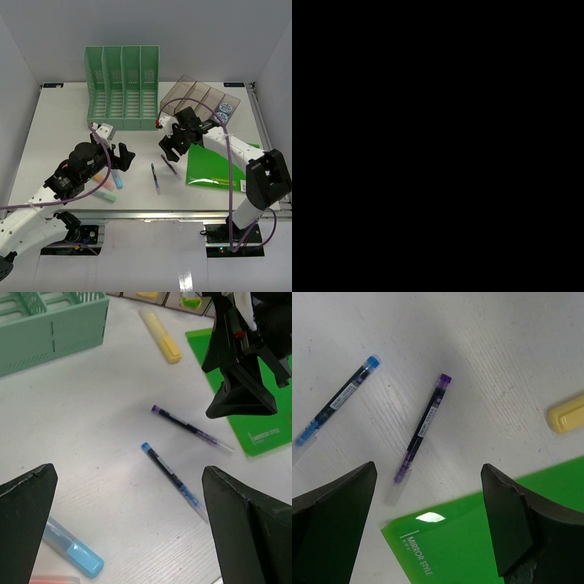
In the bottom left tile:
(1) Would the hand remain short of the blue highlighter at (71, 548) following a 30 mm forward move along its axis? Answer in JSON.
Solution: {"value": false}
(2) Would the hand remain short of the blue pen at (174, 479) following a 50 mm forward move along its axis? Answer in JSON.
Solution: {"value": true}
(3) How should I move, left or right, to get my gripper in line with the blue highlighter at (71, 548)? Answer in JSON.
Solution: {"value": "left"}
(4) What direction, left or right, puts the gripper in line with the blue pen at (174, 479)? Answer in JSON.
Solution: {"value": "right"}
